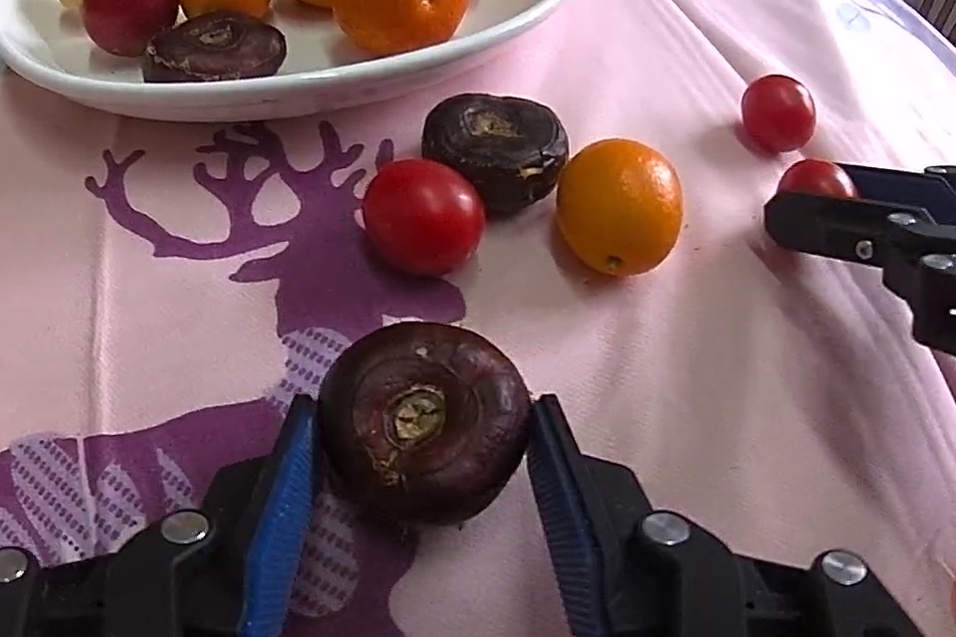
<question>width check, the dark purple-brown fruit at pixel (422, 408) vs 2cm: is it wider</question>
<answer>Yes.</answer>
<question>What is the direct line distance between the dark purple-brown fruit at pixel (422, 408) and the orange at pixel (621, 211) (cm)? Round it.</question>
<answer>They're about 7cm apart.</answer>
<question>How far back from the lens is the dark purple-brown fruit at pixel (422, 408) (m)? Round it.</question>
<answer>0.11m, roughly.</answer>
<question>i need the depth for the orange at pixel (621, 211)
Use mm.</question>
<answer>Estimated at 149mm.</answer>
